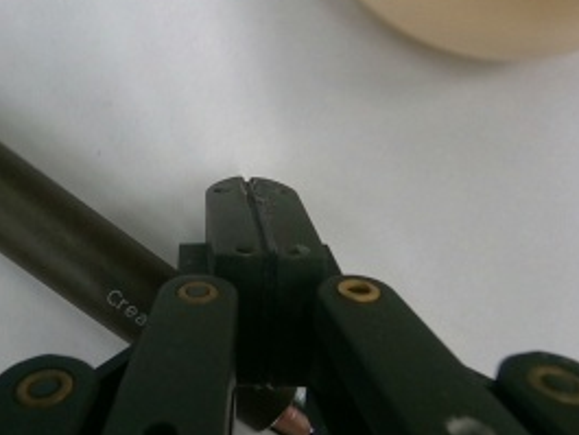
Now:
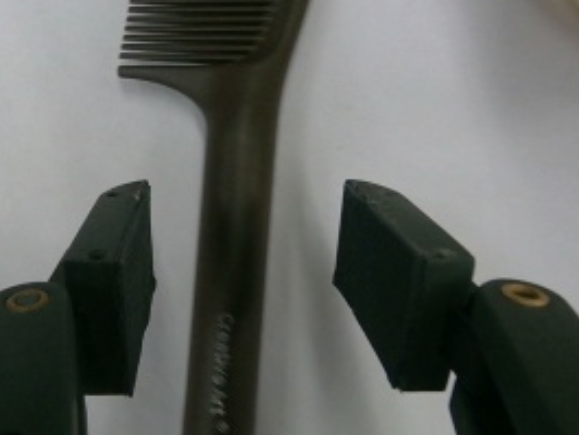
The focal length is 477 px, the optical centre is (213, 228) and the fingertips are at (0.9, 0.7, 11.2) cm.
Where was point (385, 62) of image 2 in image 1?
[148, 50]
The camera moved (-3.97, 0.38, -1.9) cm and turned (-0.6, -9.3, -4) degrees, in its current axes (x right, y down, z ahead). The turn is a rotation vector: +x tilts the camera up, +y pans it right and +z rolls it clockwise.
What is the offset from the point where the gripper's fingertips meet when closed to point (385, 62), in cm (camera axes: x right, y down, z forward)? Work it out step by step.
In image 1: (148, 50)
Lens distortion: small
Corrected for the turn = (148, 50) rotated by (0.6, 9.3, 4) degrees = (238, 44)
Shift in x = 238 - 385 = -147 px
Pixels from centre = 238 - 213 = 25 px
Depth = (focal length * move right - pixels from centre * move ahead) / shift = (477 * (-3.97) - 25 * (-1.9)) / (-147) = (-1893.69 - (-47.5)) / (-147) = -1846.19 / (-147) = 12.6 cm
Right of the camera = (x - centre x) * depth / focal length = (385 - 213) * 12.6 / 477 = 4.5 cm
Down from the camera = (y - centre y) * depth / focal length = (62 - 228) * 12.6 / 477 = -4.4 cm
From the fingertips = (right, down, depth) - fingertips = (4.5, -4.4, 12.6) - (0.9, 0.7, 11.2) = (3.6, -5.1, 1.4) cm
Between the fingers? no
